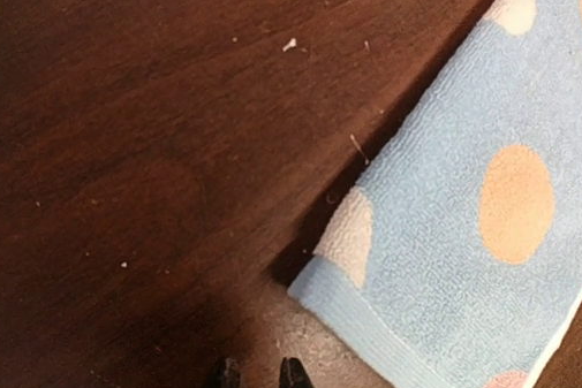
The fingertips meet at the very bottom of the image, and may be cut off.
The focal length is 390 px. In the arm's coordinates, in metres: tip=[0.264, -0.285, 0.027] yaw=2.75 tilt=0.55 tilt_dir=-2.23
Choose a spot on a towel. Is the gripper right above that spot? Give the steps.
Towel: at (452, 269)
Going straight down, the gripper lands at: (247, 353)
Error right in the image ~ 0.069 m
Error up in the image ~ 0.023 m
Image right, in the arm's axes = (cos(yaw), sin(yaw)) = (cos(2.75), sin(2.75)) = (-0.924, 0.382)
Image up, in the arm's axes = (-sin(yaw), cos(yaw)) = (-0.382, -0.924)
Move = error right * image right + error up * image up = 0.069 * (-0.924, 0.382) + 0.023 * (-0.382, -0.924) = (-0.073, 0.005) m
Target = tip + move = (0.264, -0.285) + (-0.073, 0.005) = (0.191, -0.280) m
Length of the move = sqrt((-0.073)**2 + 0.005**2) = 0.073 m
Lined up (within 0.02 m)? 0.073 >= 0.02, so no
